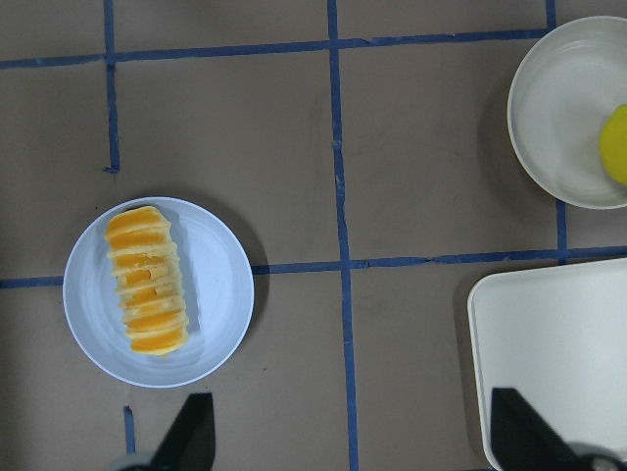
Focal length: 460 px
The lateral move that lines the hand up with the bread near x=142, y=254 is 19 cm left.
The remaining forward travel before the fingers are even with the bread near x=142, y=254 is 30 cm.
